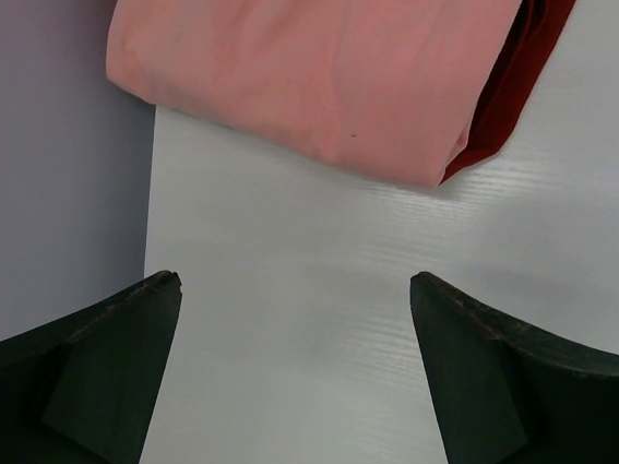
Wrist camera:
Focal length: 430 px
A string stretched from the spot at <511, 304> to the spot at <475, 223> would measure 4.6 centimetres.
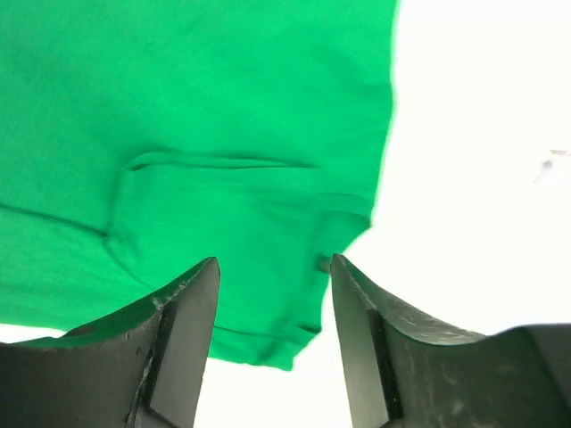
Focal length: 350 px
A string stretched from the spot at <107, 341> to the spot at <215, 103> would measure 25.4 centimetres.
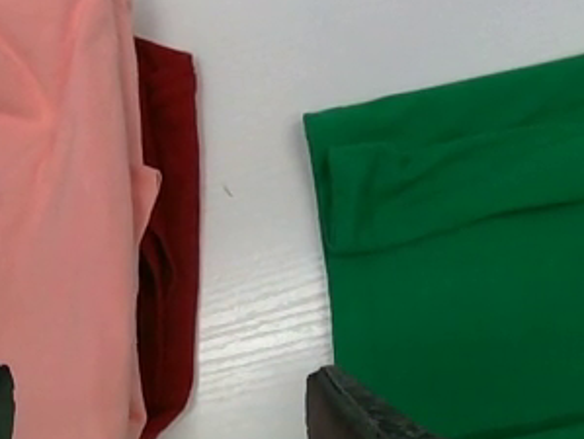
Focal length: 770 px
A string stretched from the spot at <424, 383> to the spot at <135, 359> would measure 13.1 centimetres.
